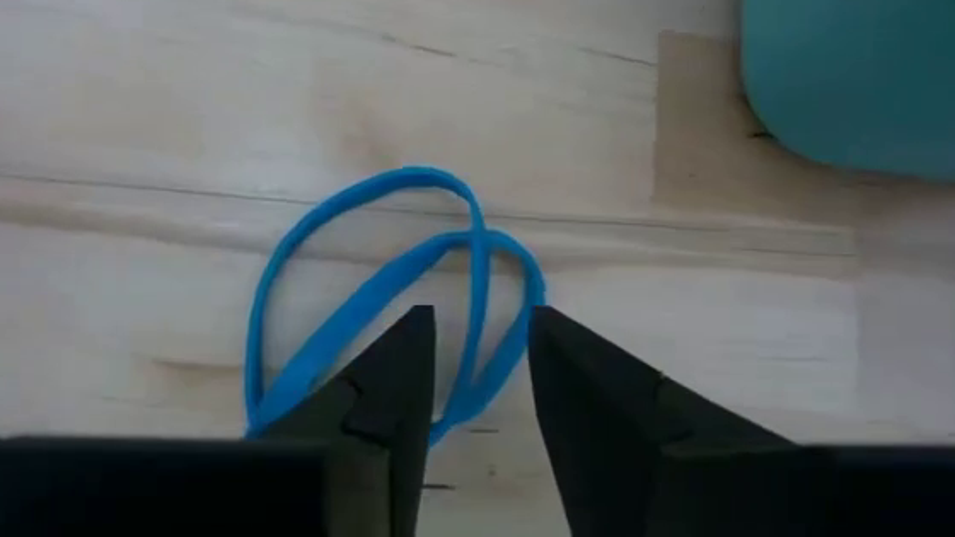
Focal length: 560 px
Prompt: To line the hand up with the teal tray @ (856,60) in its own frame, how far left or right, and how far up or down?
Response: right 6.6 cm, up 5.0 cm

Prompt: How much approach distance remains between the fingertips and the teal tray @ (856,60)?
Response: 0.7 cm

